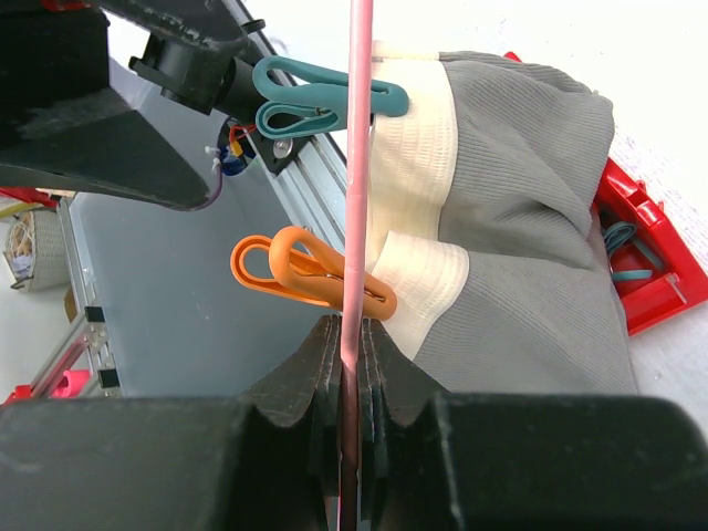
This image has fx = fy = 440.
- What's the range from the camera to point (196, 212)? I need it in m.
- 0.60 m, roughly.
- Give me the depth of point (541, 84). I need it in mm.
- 199 mm, roughly.
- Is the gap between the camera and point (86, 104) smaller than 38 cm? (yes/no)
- Yes
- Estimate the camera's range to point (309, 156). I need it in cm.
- That's 48 cm.
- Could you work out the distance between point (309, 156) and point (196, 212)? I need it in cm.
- Estimated: 21 cm.
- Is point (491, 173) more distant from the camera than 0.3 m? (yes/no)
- No
